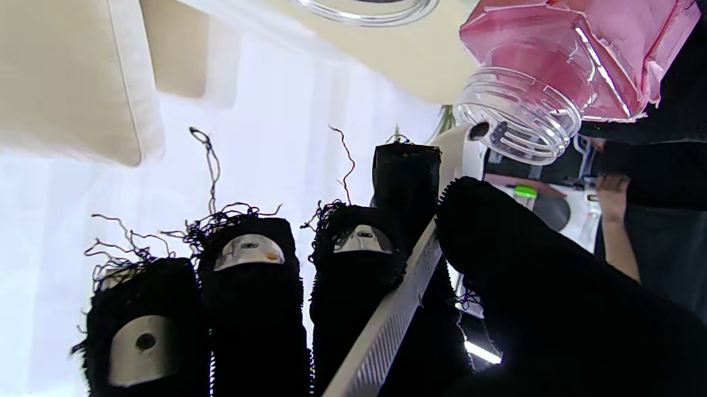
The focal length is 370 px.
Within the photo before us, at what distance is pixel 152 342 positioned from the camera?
0.063 meters

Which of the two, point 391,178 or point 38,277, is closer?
point 391,178

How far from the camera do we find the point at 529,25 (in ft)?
0.452

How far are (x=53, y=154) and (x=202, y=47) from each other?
0.717ft

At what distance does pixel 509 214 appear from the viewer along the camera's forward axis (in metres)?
0.086

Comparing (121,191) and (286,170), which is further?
(286,170)

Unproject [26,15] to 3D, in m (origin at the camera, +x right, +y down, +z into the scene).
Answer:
(-0.316, -0.177, 0.336)

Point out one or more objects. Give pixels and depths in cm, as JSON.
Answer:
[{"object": "white scoop", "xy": [385, 327], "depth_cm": 7.1}]

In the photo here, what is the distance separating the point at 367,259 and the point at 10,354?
1.518 ft

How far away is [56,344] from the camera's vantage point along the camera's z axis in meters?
0.382

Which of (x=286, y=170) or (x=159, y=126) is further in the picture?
(x=286, y=170)

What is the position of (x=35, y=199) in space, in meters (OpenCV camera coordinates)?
(-0.317, 0.001, 0.353)

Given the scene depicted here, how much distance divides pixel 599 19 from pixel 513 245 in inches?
3.98

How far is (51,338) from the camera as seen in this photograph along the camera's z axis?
0.378 m

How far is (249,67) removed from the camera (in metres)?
0.531

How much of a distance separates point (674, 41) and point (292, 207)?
53.8cm

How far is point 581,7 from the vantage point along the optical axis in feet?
0.411

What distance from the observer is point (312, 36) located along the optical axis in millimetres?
619
